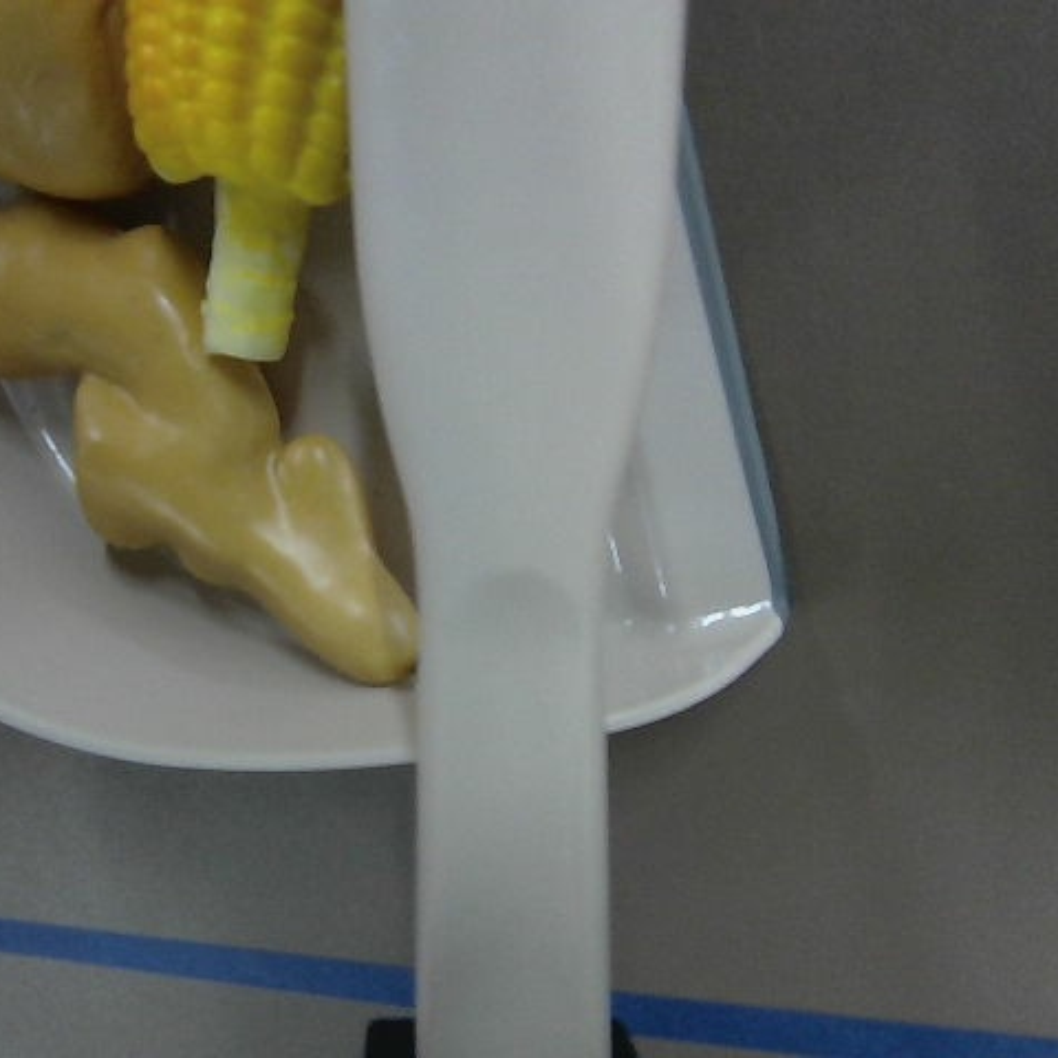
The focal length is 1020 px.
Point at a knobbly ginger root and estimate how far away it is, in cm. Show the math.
Location: (14, 292)
Edges: (89, 517), (248, 364)
Apparent size = √((248 − 89)² + (517 − 364)²) = 221 px
Physical size ≈ 4.3 cm
Distance from the camera = focal length × physical size / apparent size = 1020 × 4.3 / 221 = 19.8 cm
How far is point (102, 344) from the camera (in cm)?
19.5
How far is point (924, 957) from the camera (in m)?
0.195
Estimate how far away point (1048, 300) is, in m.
0.169
